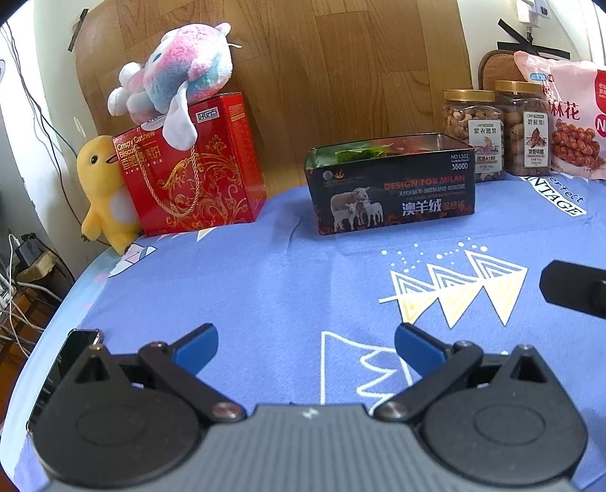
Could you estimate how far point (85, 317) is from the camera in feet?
0.947

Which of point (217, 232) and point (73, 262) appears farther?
point (73, 262)

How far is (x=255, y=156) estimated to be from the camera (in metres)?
0.439

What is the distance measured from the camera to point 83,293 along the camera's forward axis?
339 millimetres

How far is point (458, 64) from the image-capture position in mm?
356

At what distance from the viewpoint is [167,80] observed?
10.69 inches

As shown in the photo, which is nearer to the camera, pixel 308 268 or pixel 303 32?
pixel 308 268

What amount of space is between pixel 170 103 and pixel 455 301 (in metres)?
0.396

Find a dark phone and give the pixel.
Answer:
[63,373]

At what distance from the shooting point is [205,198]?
393mm

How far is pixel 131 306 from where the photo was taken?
28.7 centimetres

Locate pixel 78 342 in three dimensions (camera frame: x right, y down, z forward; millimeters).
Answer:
(-269, 97, 236)

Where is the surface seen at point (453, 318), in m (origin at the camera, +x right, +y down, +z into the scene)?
(0.110, 0.045, 0.192)

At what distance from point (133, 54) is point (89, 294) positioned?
43.4 centimetres

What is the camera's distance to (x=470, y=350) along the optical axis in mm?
83

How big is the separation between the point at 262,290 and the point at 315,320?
69mm

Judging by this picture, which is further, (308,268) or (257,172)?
(257,172)

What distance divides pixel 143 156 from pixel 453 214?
1.443 ft
